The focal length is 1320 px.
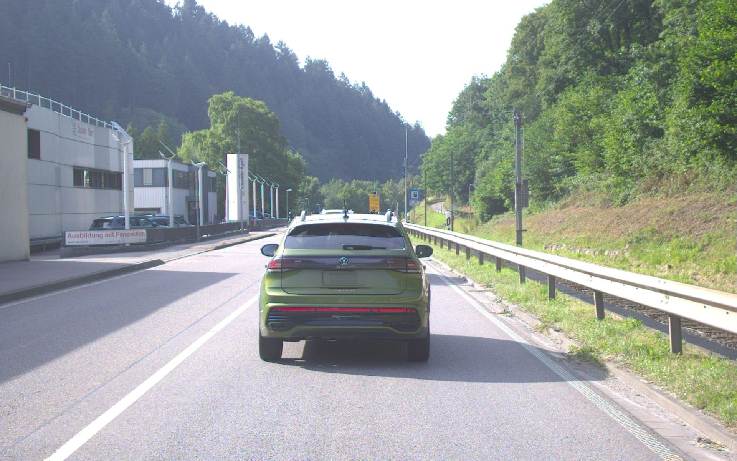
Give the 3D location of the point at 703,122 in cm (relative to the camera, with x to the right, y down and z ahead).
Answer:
(1237, -375, 4813)

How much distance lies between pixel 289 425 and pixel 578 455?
2098 millimetres

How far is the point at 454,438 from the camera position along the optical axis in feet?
29.2

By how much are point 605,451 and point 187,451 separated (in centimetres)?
267

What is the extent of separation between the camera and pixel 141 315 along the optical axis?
19.0 meters

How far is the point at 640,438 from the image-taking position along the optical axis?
9014 millimetres

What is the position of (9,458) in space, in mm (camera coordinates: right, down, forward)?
(-2183, 1412, 8049)

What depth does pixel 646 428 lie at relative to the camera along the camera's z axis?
9.41m

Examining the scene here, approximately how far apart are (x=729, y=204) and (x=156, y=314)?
32045mm

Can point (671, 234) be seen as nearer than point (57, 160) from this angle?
Yes

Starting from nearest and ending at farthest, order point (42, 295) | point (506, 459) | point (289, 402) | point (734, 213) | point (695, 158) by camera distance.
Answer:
point (506, 459)
point (289, 402)
point (42, 295)
point (734, 213)
point (695, 158)

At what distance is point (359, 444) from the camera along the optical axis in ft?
28.6

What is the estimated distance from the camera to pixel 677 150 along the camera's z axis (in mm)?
61848

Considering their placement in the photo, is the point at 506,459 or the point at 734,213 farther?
the point at 734,213

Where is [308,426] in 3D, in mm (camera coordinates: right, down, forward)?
(-406, 1410, 9330)

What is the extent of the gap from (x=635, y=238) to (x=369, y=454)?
4599cm

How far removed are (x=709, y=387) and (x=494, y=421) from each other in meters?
1.75

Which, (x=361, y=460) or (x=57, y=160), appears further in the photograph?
(x=57, y=160)

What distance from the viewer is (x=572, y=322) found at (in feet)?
54.4

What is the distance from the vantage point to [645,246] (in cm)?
4691

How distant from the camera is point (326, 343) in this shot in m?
12.3

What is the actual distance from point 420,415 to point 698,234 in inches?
1478

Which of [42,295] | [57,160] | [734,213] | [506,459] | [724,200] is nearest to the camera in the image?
[506,459]
